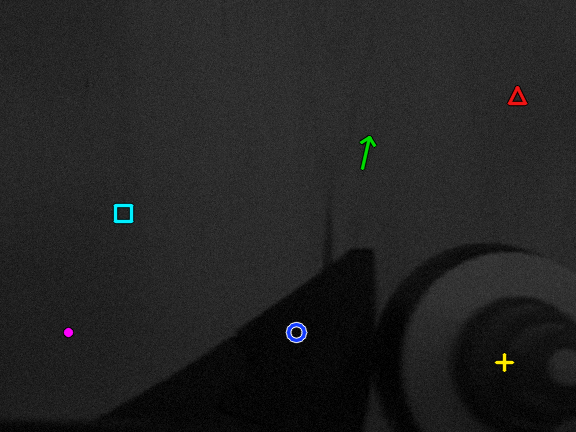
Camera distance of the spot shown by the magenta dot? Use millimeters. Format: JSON {"result_mm": 198}
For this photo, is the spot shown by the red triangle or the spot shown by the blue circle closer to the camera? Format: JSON {"result": "spot shown by the blue circle"}
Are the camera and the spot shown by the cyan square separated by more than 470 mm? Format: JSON {"result": false}
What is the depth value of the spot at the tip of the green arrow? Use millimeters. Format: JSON {"result_mm": 203}
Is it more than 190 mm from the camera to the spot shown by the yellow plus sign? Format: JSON {"result": false}
